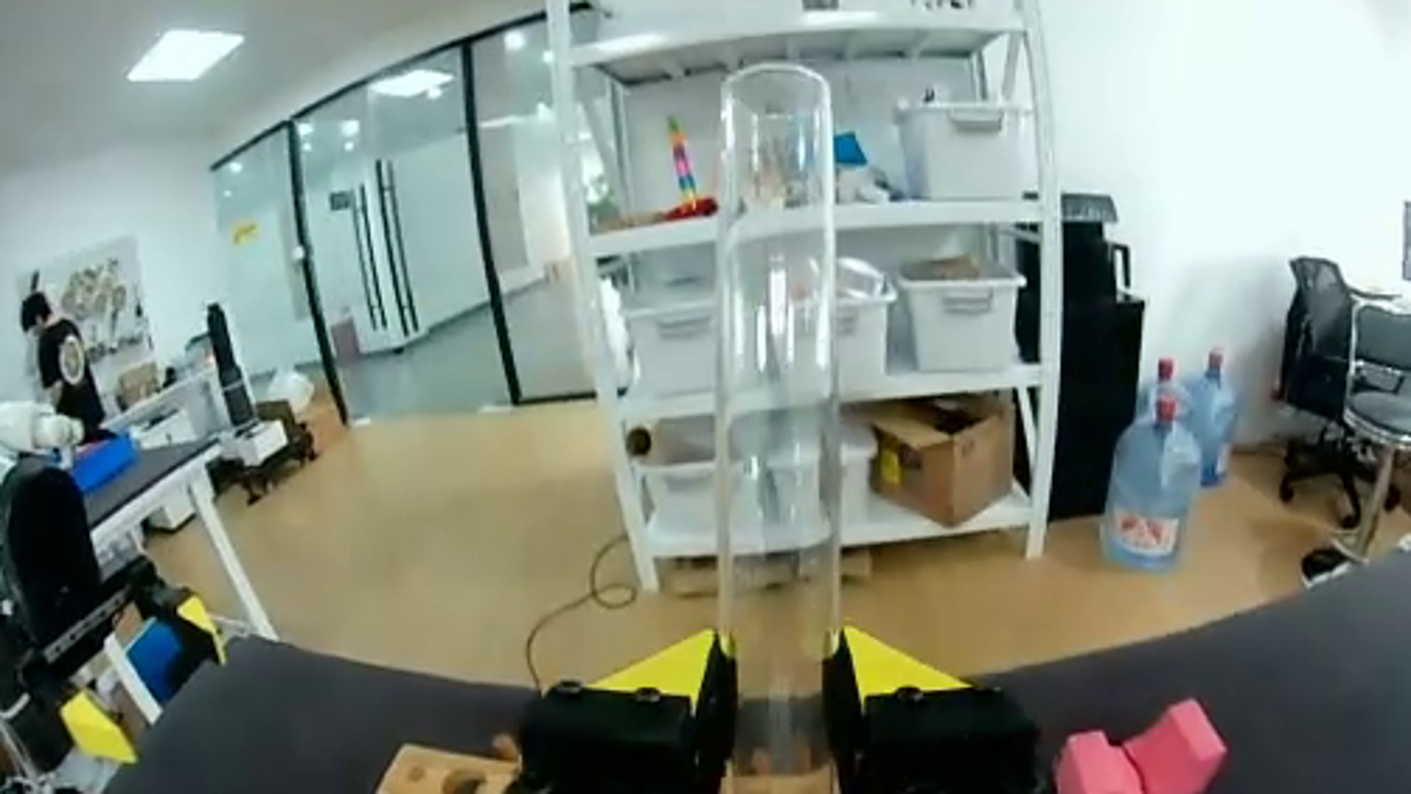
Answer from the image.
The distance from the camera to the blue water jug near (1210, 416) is 169.6 cm.
